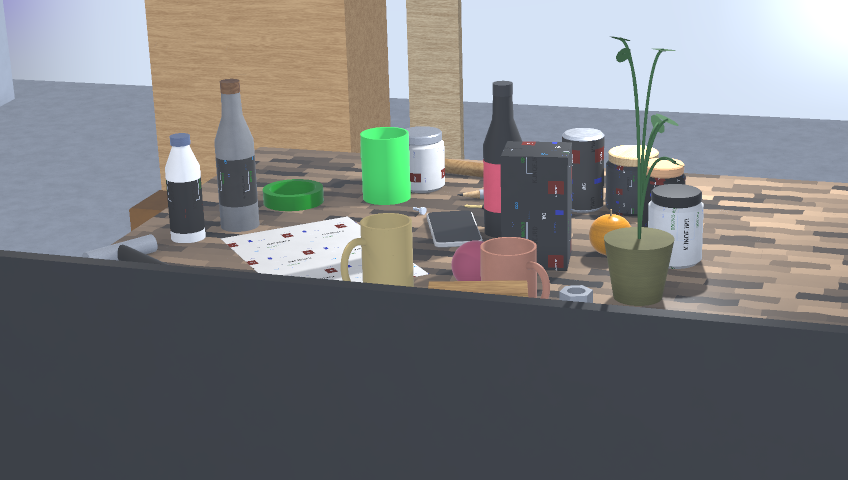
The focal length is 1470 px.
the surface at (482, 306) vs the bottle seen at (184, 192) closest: the surface at (482, 306)
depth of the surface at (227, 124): 7 feet
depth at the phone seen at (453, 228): 7 feet
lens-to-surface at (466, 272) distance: 6 feet
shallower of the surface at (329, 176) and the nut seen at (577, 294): the nut seen at (577, 294)
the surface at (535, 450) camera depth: 5 feet
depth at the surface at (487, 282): 6 feet
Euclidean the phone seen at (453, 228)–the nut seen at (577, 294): 1 foot
